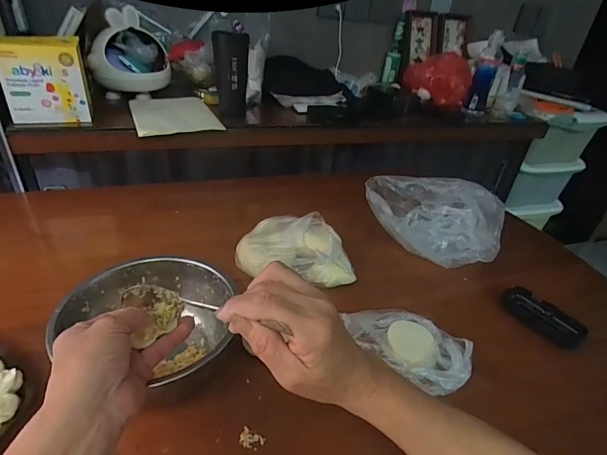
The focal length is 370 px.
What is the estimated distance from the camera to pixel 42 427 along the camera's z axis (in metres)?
0.229

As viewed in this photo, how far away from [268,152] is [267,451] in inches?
28.76

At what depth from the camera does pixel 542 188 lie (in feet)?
4.953

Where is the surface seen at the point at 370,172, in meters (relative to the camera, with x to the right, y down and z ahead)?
(0.203, -0.168, 1.136)

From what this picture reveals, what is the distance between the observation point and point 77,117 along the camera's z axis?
2.628 ft

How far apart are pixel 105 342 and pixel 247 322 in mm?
109

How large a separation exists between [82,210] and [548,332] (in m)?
0.978

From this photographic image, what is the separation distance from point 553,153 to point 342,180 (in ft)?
2.902

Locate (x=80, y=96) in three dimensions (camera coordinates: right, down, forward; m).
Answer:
(-0.469, -0.277, 0.790)

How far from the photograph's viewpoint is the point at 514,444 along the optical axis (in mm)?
285

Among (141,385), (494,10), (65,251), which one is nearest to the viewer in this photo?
(141,385)

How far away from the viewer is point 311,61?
4.018 ft

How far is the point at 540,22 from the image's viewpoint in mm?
1462

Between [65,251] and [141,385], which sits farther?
[65,251]

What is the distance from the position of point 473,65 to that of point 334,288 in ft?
3.511

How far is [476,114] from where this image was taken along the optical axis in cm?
119.6

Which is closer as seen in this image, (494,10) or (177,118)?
(177,118)

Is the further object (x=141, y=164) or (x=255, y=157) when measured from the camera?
(x=255, y=157)

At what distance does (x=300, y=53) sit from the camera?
3.984 ft

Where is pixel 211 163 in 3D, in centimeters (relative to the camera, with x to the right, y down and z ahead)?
(-22.9, -16.0, 93.6)

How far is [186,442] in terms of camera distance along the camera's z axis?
37.0 cm

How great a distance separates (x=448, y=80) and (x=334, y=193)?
514mm

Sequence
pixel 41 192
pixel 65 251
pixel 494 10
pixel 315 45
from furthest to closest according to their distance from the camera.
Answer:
pixel 494 10, pixel 315 45, pixel 65 251, pixel 41 192
